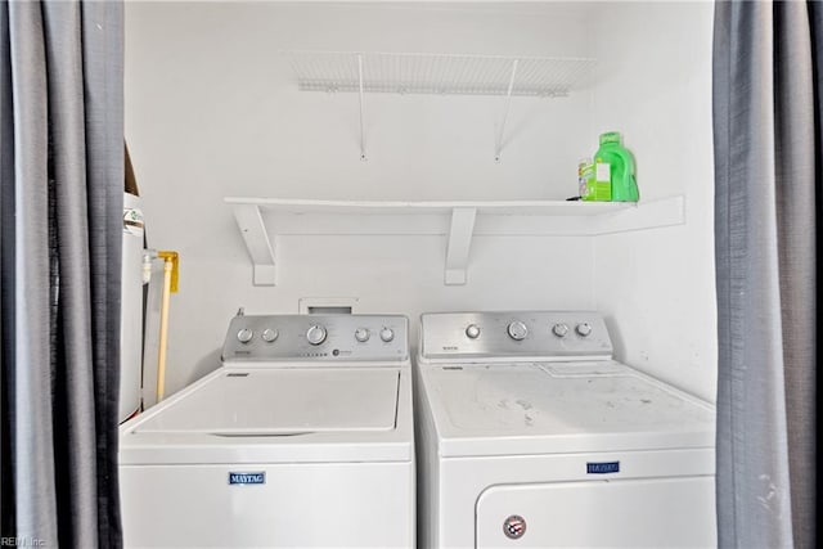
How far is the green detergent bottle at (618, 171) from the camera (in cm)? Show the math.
Edge pixels: (602, 133), (632, 202)
Actual span ~ 30.5 cm
Span in pixels = sqrt((632 - 602)**2 + (202 - 133)**2) = 75 px
Focal length ~ 400 px
Depth = focal length * actual span / span in pixels = 400 * 30.5 / 75 = 162.7 cm
